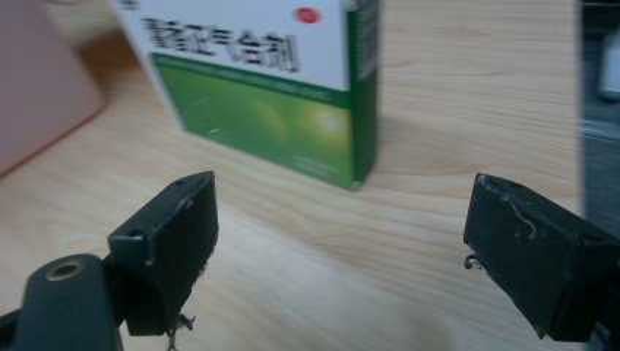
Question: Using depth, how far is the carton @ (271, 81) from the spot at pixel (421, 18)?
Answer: 23.6cm

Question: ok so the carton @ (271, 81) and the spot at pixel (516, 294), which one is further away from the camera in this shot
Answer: the carton @ (271, 81)

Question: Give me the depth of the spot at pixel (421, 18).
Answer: 30.6cm

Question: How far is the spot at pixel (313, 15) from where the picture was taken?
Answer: 10.8cm

